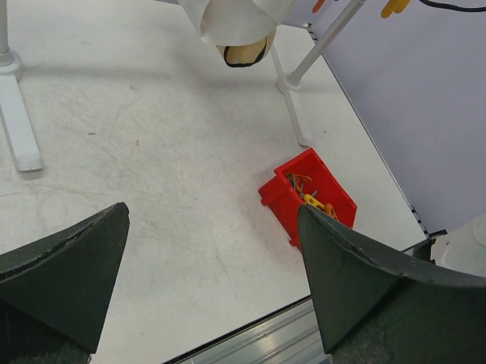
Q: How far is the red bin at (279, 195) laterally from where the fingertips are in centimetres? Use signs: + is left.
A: -9.6
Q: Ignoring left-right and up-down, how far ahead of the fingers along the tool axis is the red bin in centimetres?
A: 23.9
